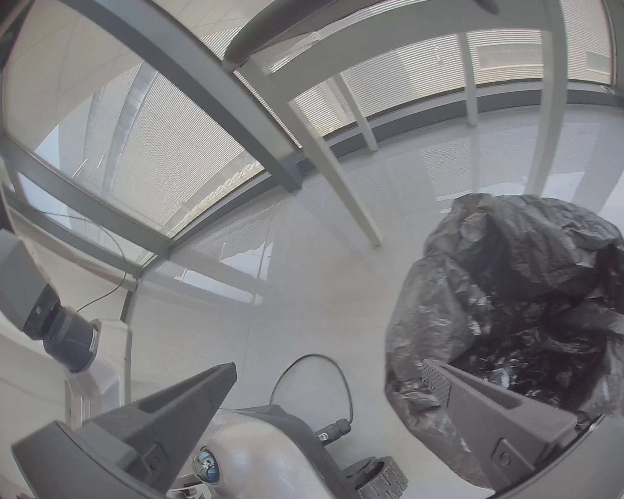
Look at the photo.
I need the depth offset of the point at <231, 229> relative to the point at <498, 257>, please. Use centimetres. -> The point at <231, 229> is 82.4 cm farther back.
how far apart the point at <380, 201> and the point at <198, 251>
Use centimetres. -> Just about 107.8 cm.
For my depth test, please say which of the point at <413, 151> and the point at <294, 185> is the farther object. -> The point at <294, 185> lies farther out.
99 cm: is the point at <380, 201> farther than that from the camera? True or false? -> false
What's the distance to the point at <371, 443> from the camera position (centimetres)? -> The point at <371, 443> sits about 25.8 cm away.
Quick one: depth of the point at <198, 251> (centimetres)? -> Close to 112.2 cm.
